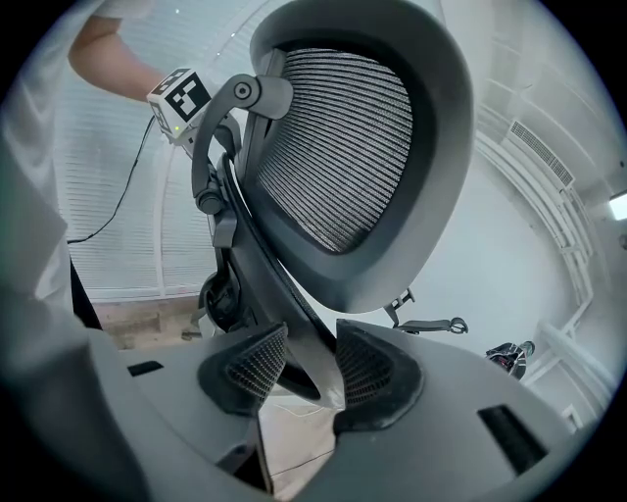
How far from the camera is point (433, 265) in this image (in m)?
1.581

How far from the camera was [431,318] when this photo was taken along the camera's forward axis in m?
1.457

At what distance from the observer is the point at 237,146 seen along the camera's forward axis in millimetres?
222

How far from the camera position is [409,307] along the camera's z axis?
1.651 metres

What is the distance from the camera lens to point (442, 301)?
1431 millimetres

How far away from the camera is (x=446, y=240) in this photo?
1523 mm

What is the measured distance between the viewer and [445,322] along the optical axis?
3.407 feet

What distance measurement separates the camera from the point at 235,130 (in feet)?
0.698

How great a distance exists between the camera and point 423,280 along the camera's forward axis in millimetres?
1622
